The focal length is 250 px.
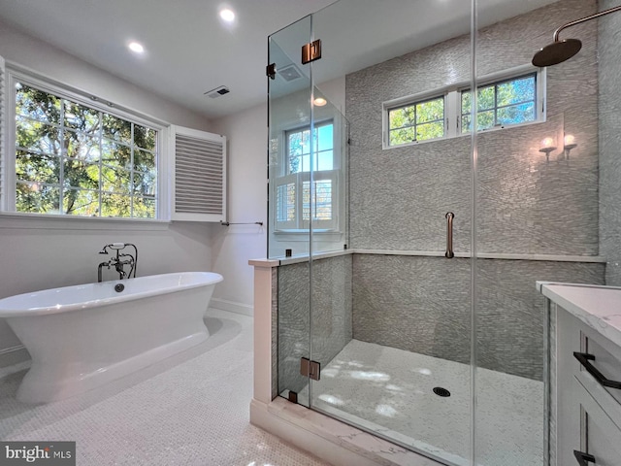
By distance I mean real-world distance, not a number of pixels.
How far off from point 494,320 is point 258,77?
3034mm

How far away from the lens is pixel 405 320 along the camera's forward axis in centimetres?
218

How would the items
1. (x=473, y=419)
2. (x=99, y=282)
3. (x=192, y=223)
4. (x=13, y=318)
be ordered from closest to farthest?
(x=473, y=419)
(x=13, y=318)
(x=99, y=282)
(x=192, y=223)

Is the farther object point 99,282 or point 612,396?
point 99,282

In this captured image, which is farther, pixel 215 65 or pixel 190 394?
pixel 215 65

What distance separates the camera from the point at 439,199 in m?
2.09

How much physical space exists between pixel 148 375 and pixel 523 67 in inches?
138

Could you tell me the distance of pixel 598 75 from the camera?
4.98 ft

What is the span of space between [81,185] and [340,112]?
8.66 ft

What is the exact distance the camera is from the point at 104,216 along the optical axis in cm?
252

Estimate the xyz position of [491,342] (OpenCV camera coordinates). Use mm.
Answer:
(1322, 797, 1796)

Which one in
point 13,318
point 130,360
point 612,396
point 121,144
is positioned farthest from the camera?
point 121,144

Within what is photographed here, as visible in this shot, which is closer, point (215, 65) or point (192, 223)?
point (215, 65)

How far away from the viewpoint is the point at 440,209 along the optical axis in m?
2.08

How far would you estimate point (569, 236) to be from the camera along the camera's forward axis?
1630 millimetres

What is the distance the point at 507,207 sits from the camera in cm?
181

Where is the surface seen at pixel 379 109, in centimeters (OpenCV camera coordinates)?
(66, -117, 233)

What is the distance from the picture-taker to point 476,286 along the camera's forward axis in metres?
1.82

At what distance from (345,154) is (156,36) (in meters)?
1.86

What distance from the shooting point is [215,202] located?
10.8 ft

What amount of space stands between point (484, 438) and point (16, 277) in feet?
11.1

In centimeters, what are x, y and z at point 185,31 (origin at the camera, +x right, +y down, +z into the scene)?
(-100, -161, 197)

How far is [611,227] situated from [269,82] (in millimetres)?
2327
